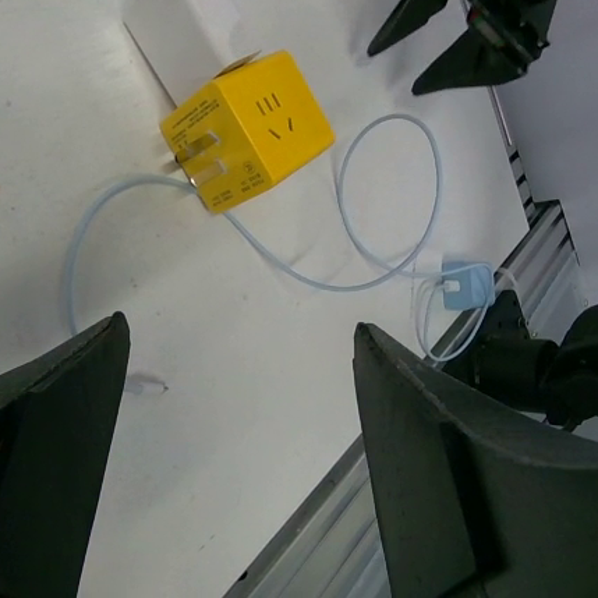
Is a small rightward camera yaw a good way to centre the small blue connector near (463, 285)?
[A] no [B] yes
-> [B]
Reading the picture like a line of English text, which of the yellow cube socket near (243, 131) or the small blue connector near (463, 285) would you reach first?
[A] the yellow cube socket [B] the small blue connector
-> [A]
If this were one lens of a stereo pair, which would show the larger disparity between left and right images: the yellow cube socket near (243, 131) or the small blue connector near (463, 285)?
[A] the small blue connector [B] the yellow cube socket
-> [B]
